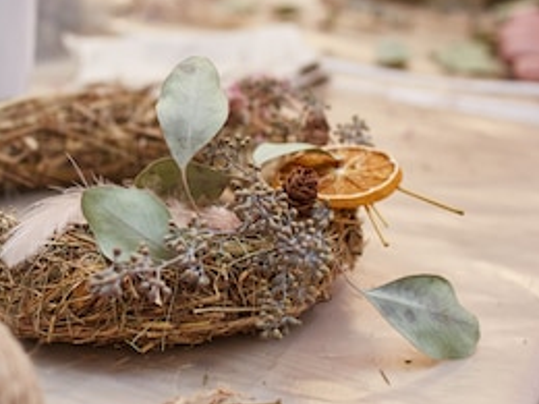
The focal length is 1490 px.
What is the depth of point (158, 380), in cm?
64.4
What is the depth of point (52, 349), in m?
0.666
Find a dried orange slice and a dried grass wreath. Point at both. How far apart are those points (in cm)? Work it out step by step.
Dried orange slice: pixel (343, 172), depth ≈ 70.3 cm
Dried grass wreath: pixel (110, 212), depth ≈ 63.3 cm
Gap in the image plane ≈ 11.0 cm
Depth gap = 70.3 - 63.3 = 7.0 cm
Straight-line distance = √(gap in the image plane² + depth gap²) = √(11.0² + 7.0²) = 13.0 cm
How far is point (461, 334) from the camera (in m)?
0.658
